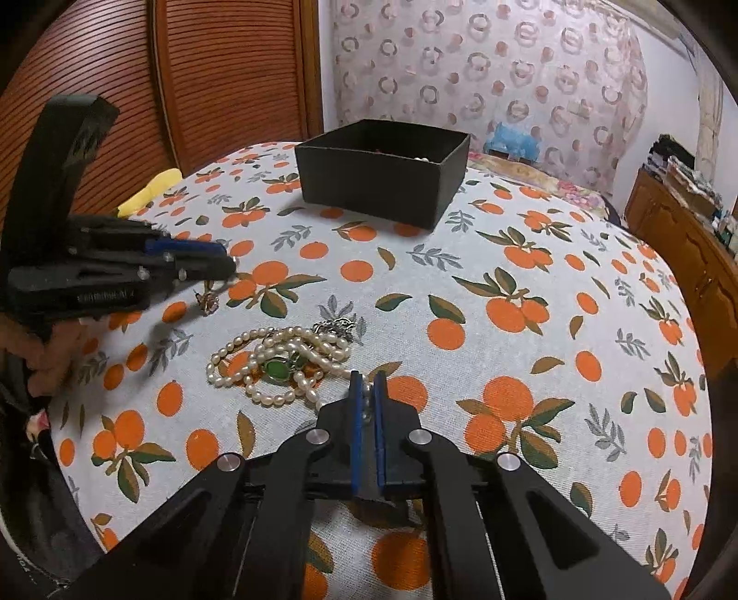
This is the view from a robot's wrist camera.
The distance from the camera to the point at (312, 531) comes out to 3.4 inches.
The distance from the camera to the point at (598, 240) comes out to 8.5 inches.
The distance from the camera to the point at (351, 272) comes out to 7.2 inches.
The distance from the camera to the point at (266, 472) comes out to 2.7 inches.
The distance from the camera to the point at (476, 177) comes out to 11.4 inches.
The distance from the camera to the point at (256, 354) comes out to 5.4 inches.
